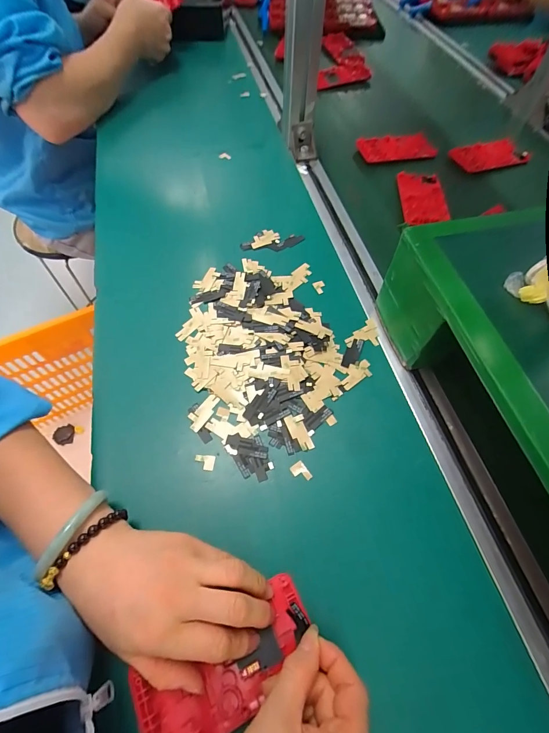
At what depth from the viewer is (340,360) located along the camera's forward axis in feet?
1.173

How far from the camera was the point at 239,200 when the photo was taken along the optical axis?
665 millimetres

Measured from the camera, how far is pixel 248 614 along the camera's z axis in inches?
8.53

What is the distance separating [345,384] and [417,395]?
0.070m

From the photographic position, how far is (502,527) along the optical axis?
282 millimetres

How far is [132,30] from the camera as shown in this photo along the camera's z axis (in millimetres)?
584

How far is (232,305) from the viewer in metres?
0.391

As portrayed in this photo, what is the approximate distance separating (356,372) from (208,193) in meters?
0.511

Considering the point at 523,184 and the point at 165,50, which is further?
the point at 165,50

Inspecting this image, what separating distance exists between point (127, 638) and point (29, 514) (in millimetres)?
119

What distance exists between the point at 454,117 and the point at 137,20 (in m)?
0.633

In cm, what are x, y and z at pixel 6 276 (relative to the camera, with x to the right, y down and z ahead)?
(-134.4, -45.3, 171.1)

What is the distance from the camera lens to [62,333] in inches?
31.61

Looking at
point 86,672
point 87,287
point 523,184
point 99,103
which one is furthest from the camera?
point 87,287

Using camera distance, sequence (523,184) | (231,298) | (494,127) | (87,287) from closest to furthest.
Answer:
(231,298) < (523,184) < (494,127) < (87,287)

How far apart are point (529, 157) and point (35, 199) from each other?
89.2 centimetres

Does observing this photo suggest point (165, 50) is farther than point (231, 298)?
Yes

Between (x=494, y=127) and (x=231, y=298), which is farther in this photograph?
(x=494, y=127)

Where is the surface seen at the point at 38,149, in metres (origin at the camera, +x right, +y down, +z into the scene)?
(-0.421, -0.387, 0.608)

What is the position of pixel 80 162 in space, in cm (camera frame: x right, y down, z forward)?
(-38.5, -40.4, 67.6)

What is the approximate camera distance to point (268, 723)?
0.626 feet

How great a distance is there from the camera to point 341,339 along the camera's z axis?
0.371 m

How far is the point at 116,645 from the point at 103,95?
2.460 feet
